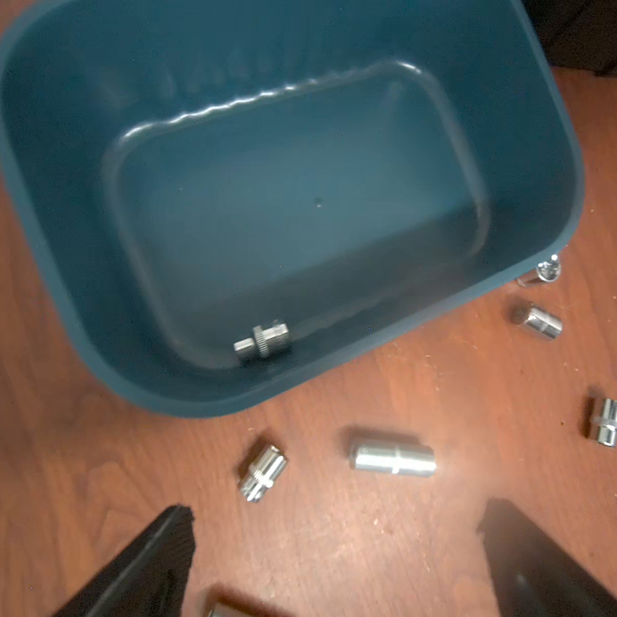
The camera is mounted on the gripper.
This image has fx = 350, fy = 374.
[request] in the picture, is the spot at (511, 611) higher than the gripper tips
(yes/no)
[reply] no
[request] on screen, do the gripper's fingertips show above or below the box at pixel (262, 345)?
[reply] below
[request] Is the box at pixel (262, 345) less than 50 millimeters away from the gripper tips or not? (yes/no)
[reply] no
